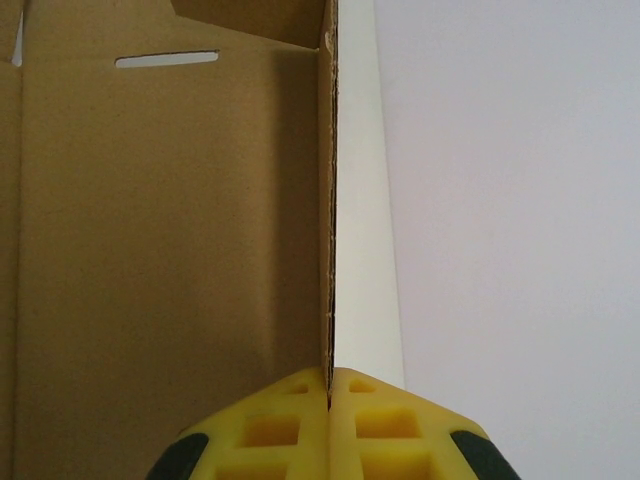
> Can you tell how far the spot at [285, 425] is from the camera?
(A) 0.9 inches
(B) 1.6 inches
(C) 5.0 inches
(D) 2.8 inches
(D)
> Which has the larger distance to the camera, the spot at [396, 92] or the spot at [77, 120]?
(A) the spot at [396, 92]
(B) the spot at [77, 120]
(A)
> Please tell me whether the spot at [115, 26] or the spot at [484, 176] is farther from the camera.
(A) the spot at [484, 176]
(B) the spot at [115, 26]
(A)
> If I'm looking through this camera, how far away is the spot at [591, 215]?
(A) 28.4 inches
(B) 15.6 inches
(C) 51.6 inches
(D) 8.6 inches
(B)
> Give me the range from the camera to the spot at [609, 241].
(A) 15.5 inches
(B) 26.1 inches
(A)
